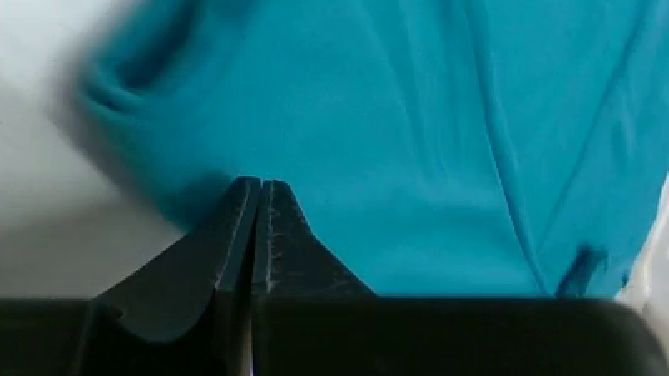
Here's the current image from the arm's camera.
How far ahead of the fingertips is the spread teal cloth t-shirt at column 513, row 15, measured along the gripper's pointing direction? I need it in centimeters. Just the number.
11.0
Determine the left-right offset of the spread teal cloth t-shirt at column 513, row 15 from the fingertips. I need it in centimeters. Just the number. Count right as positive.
+9.3
